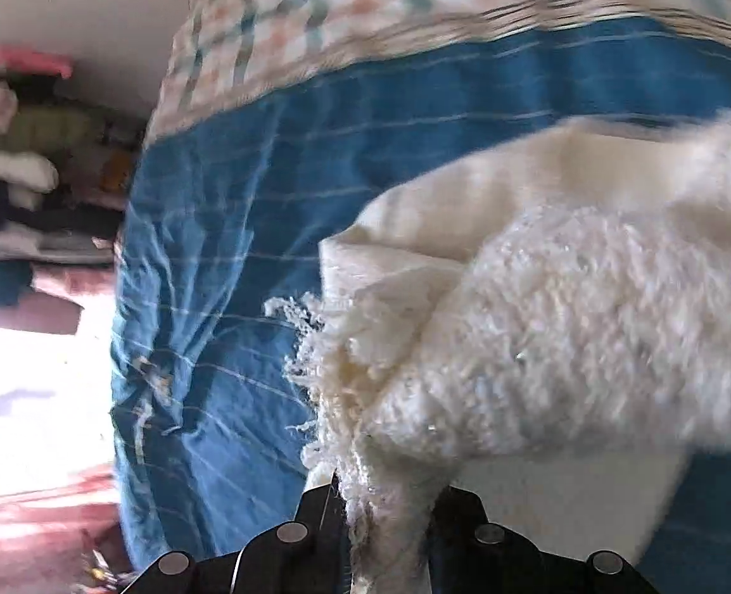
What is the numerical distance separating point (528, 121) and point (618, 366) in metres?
0.26

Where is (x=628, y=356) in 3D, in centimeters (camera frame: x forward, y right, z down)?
(7.7, 6.2, 1.2)

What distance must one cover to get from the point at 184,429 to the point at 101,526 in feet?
7.24

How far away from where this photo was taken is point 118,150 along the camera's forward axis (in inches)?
65.06

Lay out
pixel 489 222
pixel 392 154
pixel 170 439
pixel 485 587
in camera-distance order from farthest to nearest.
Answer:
pixel 170 439, pixel 392 154, pixel 489 222, pixel 485 587

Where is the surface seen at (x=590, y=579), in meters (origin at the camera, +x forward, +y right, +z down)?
(0.054, 0.045, 0.055)

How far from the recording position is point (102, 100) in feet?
4.25

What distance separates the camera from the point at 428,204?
0.23 m

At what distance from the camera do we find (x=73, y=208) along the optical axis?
1230 mm

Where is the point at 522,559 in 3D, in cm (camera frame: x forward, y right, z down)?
(6.3, 3.2, 5.3)

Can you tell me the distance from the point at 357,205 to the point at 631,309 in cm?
30.5

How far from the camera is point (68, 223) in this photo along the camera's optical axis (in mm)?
1202

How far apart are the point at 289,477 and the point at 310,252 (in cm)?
23.5

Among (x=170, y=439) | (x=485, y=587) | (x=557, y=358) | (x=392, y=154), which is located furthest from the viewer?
(x=170, y=439)

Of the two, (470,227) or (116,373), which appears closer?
(470,227)

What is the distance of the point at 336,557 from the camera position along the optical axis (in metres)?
0.07

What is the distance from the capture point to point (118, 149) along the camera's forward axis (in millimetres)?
1650

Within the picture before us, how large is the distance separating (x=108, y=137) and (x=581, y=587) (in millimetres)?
2264

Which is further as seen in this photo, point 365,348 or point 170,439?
point 170,439

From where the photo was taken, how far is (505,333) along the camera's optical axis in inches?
3.53

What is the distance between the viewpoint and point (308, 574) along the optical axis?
0.216 ft

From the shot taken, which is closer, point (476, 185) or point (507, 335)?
point (507, 335)
